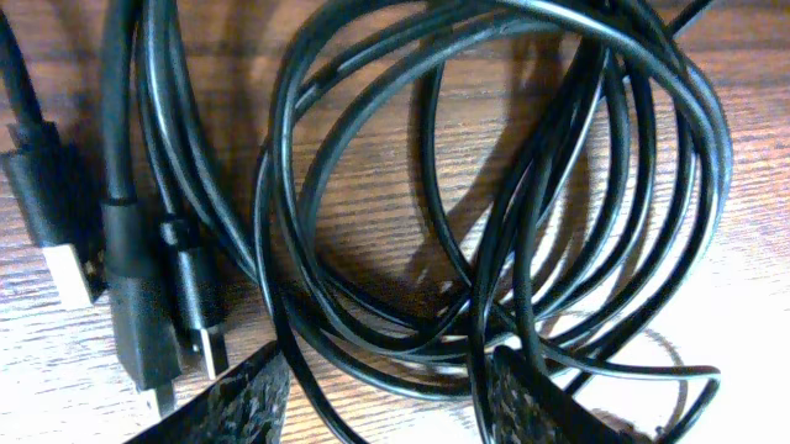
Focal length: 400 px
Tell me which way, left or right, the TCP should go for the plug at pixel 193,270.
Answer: Left, that's it.
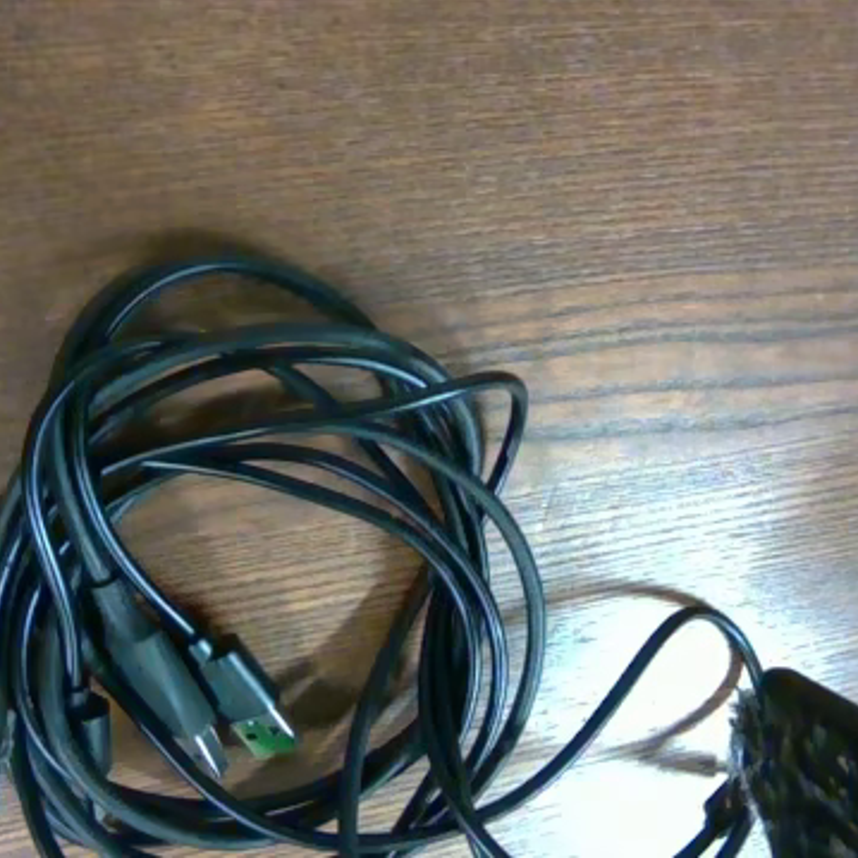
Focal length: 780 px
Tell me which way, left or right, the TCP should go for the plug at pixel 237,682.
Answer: Left, that's it.
